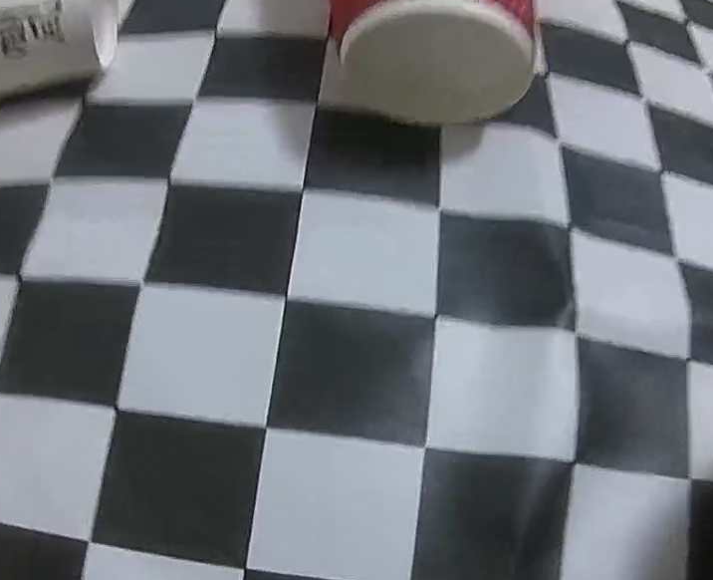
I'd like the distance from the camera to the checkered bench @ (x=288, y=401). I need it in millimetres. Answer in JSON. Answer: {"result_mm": 169}
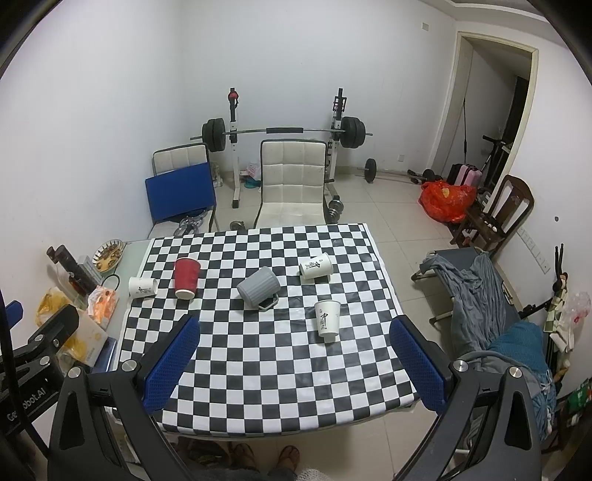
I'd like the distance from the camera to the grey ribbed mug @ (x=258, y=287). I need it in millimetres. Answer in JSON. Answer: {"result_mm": 618}
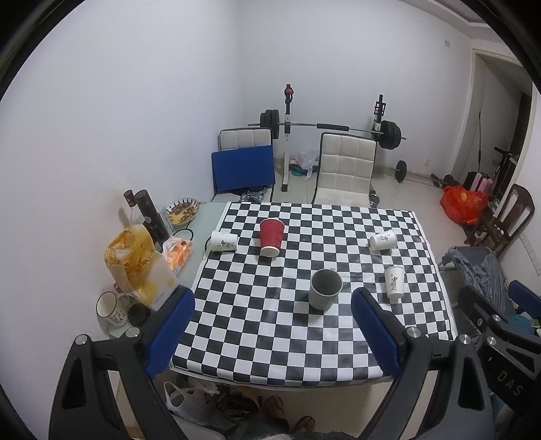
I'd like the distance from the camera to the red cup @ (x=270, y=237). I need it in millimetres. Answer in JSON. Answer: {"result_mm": 690}
